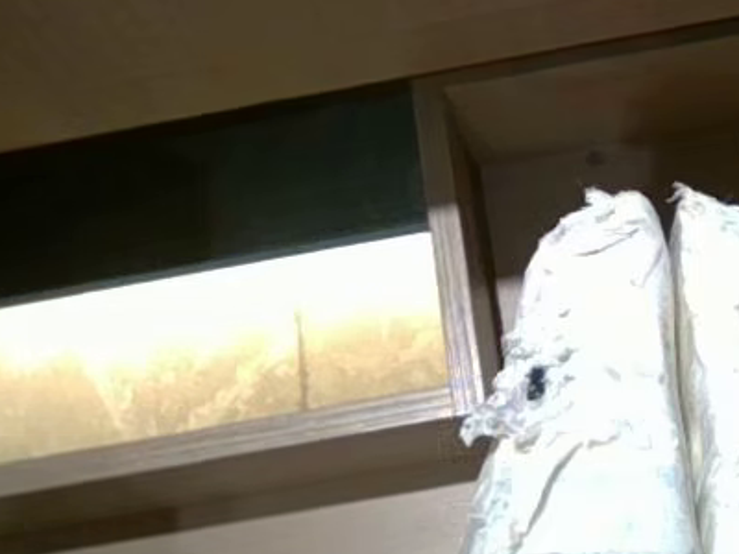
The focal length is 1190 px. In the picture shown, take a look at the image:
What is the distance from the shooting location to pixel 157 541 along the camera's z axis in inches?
30.48

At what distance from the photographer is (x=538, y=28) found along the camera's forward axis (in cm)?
60.2

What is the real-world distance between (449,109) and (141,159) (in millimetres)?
289

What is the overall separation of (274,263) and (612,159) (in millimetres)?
254

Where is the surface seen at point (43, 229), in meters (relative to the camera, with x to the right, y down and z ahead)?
(-0.230, -0.033, 0.914)

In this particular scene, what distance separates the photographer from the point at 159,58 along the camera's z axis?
0.601 m

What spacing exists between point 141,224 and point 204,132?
8.1 cm

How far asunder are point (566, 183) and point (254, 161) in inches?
9.49

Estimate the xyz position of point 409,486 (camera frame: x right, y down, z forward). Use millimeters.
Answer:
(28, 132, 744)

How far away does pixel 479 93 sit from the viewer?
706mm

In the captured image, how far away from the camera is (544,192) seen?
78.4 cm

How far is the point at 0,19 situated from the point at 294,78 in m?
0.142

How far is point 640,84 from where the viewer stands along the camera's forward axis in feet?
2.292

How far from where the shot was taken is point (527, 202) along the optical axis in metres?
0.786

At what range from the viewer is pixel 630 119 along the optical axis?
0.749m

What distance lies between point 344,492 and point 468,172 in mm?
214

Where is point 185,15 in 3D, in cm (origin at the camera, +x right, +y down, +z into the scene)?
(-8.1, -11.9, 57.0)

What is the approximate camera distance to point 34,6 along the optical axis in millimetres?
555
